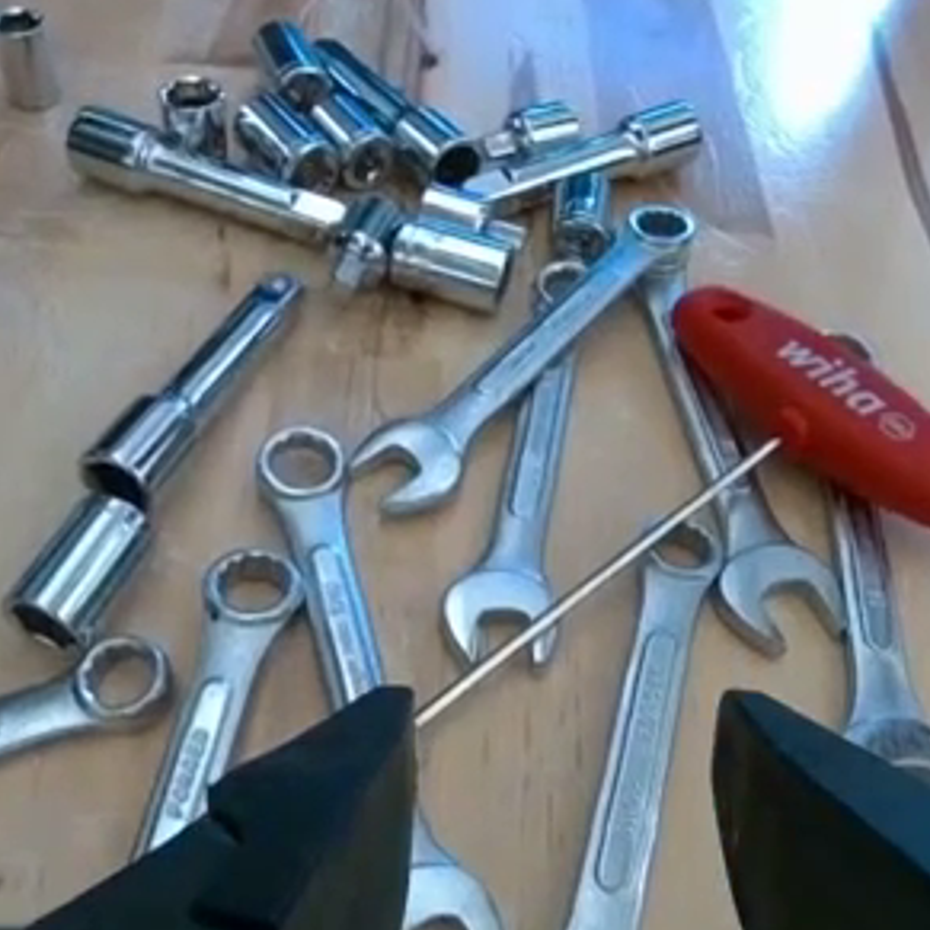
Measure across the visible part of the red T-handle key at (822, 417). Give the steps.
Actual span: about 2.5 cm
Endpoints: (795, 459), (861, 361)
Span in pixels = sqrt((861 - 795)^2 + (459 - 361)^2) = 118 px
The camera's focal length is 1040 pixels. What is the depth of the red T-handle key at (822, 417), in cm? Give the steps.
Distance from the camera = focal length * actual span / span in pixels = 1040 * 2.5 / 118 = 22.0 cm
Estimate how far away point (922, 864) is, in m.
0.067
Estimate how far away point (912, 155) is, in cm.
30.4
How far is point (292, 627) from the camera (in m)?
0.194
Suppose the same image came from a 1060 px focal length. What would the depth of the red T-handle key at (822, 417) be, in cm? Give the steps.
Distance from the camera = focal length * actual span / span in pixels = 1060 * 2.5 / 118 = 22.5 cm
